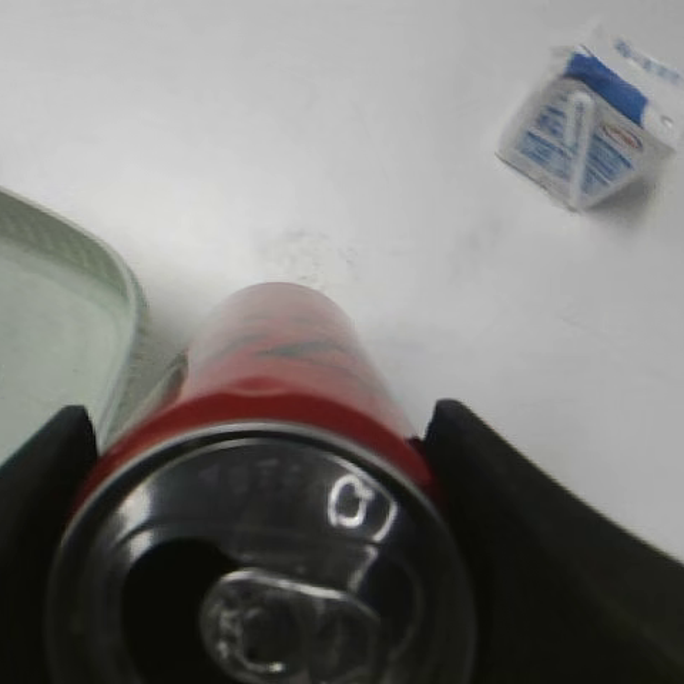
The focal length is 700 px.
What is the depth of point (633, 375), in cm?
40.5
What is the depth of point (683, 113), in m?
0.32
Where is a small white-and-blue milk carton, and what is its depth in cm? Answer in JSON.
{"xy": [602, 116], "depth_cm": 32.6}
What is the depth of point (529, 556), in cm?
8.1
